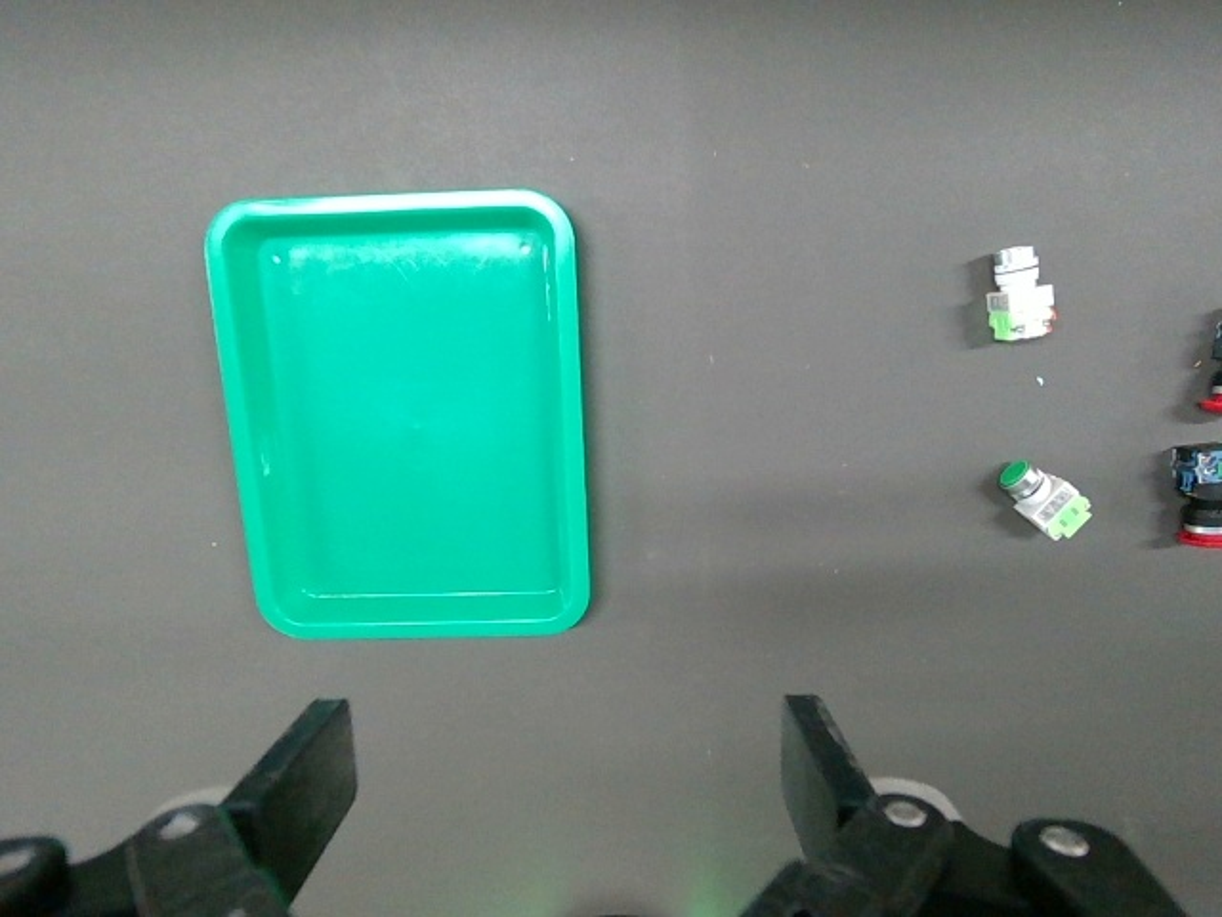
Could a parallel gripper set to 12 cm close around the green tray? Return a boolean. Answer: False
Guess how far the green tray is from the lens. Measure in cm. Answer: 55.7
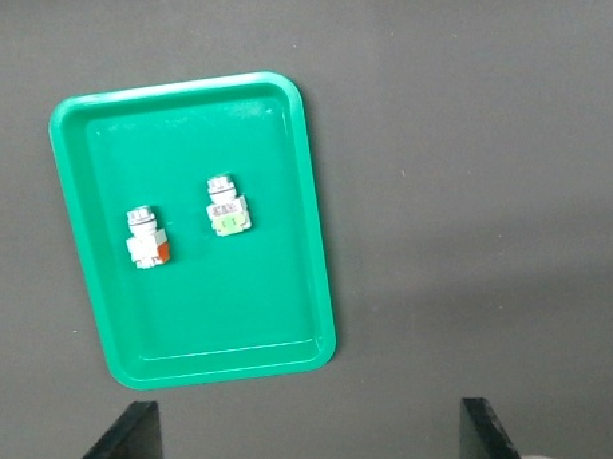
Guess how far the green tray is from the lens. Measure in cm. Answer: 60.6
